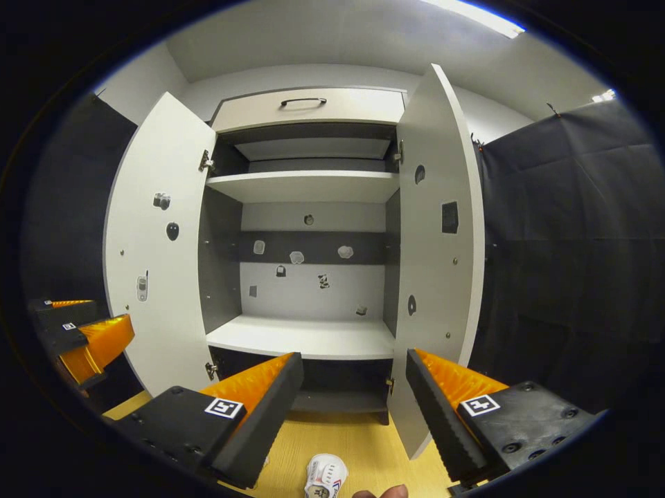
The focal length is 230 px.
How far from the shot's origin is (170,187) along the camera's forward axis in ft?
1.098

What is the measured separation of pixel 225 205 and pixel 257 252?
0.724 feet

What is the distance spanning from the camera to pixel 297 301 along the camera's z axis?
28.73 inches

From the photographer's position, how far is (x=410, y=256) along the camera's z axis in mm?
383

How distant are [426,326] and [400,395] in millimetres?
221

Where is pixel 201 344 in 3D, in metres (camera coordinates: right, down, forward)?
(-0.328, 0.258, 0.428)

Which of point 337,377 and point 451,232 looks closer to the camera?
point 451,232

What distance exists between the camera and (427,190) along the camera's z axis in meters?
0.304

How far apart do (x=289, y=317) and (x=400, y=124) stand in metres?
0.732

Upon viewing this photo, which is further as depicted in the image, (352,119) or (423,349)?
(352,119)

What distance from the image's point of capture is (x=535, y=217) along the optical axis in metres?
0.648

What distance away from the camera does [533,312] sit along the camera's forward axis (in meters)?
0.608

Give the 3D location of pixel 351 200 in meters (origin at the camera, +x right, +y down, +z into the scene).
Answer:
(0.060, -0.178, 0.705)

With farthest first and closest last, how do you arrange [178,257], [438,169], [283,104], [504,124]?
[504,124] → [283,104] → [178,257] → [438,169]

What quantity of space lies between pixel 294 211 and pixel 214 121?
0.431 meters

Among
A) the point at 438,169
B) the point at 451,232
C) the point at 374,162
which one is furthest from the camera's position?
the point at 374,162

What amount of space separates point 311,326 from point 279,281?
0.686 feet

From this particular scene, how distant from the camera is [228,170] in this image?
0.575 meters

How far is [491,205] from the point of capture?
37.30 inches

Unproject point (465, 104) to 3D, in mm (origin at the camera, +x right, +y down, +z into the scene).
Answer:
(895, -1168, 1023)

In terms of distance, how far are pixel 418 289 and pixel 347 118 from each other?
1.497 ft

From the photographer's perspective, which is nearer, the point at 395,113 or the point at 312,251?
the point at 395,113

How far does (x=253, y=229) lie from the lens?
2.426 ft
